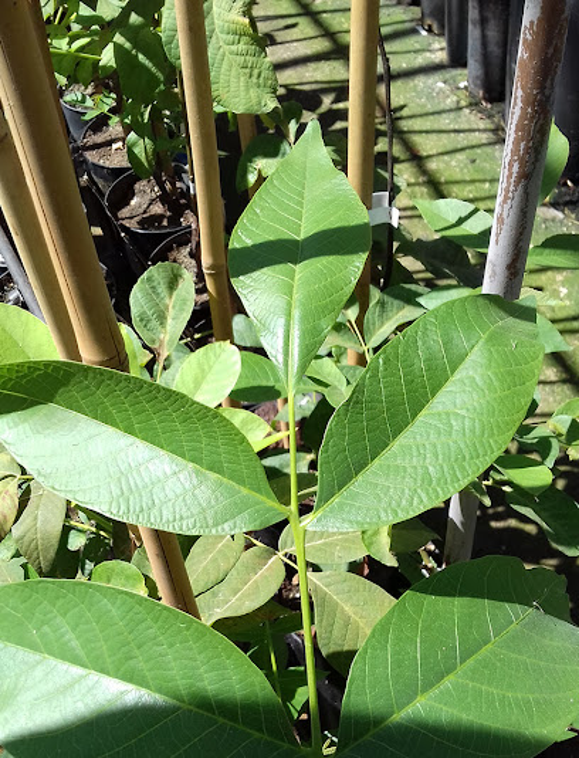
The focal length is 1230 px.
**Question:** I'm about to grab the large green leaf near [300, 254]. How wide is it?
(a) 22.0 cm
(b) 11.7 cm
(c) 6.2 cm
**Answer:** (c) 6.2 cm

**Question:** Could you tell me how far apart the large green leaf near [300, 254] and the leaf midrib near [410, 423] really are?
(a) 5.5 cm
(b) 19.6 cm
(c) 10.4 cm
**Answer:** (c) 10.4 cm

